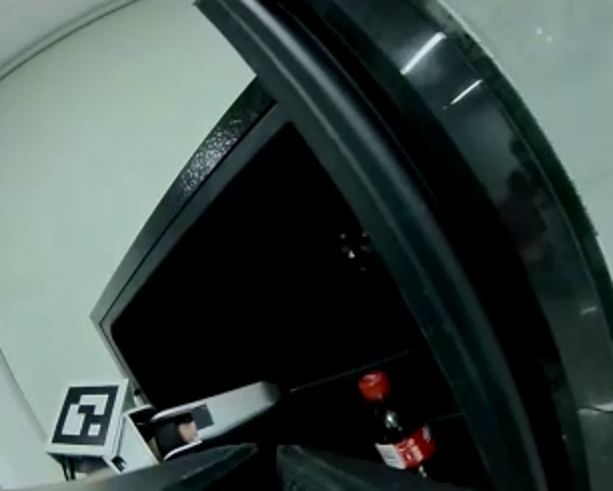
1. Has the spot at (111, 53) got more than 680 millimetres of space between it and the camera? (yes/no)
yes
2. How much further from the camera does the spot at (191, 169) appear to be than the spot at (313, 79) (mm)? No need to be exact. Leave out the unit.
110
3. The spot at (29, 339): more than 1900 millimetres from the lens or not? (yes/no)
no
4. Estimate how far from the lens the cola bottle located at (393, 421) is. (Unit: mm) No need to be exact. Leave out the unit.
252
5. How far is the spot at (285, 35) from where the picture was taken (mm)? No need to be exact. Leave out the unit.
73
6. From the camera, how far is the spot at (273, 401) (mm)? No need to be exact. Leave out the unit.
219
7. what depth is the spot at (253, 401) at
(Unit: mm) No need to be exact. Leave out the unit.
215
